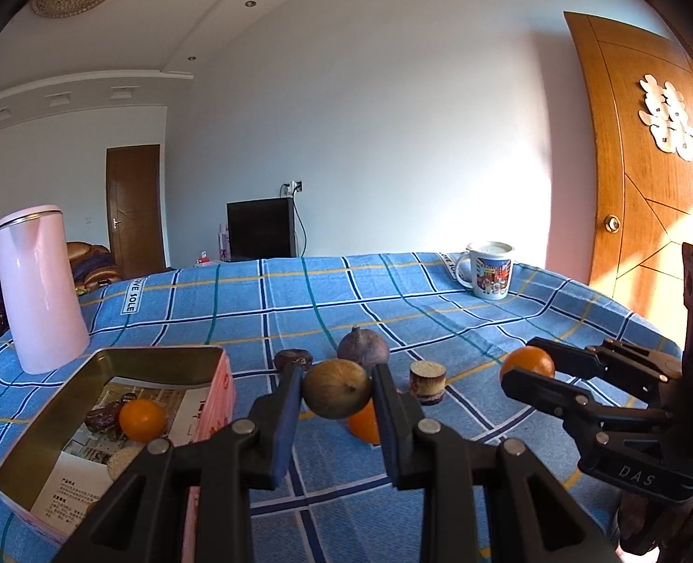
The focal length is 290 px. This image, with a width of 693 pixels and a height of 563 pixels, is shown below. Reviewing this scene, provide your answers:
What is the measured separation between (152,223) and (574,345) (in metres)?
4.69

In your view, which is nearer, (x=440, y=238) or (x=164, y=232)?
(x=440, y=238)

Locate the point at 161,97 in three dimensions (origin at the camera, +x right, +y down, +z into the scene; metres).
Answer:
(-2.602, -2.731, 2.848)

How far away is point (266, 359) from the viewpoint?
295 mm

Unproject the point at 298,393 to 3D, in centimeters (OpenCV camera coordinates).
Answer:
(-1.9, 4.4, 10.5)

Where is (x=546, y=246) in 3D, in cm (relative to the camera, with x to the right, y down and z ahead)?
(84.2, -16.0, 98.7)

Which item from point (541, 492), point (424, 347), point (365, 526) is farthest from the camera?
point (424, 347)

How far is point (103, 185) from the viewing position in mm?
2744

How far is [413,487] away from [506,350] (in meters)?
0.29

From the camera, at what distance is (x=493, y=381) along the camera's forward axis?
247 millimetres

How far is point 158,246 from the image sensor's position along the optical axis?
3.69 meters

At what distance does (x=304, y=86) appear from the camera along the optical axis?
1.59 metres

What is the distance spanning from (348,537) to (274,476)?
9.9 cm

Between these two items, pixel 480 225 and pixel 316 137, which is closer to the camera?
pixel 480 225

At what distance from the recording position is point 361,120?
4.639 feet

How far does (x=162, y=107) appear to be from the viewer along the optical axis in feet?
10.33

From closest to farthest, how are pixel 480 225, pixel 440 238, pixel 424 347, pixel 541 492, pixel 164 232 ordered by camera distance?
1. pixel 541 492
2. pixel 424 347
3. pixel 480 225
4. pixel 440 238
5. pixel 164 232

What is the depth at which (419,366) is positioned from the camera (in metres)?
0.24

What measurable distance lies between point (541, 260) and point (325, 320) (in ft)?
3.52

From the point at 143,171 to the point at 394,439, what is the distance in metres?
4.69

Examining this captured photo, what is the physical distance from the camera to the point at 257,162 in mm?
2037

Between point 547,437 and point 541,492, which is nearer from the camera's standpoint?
point 541,492

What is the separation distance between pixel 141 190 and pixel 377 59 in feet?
12.42
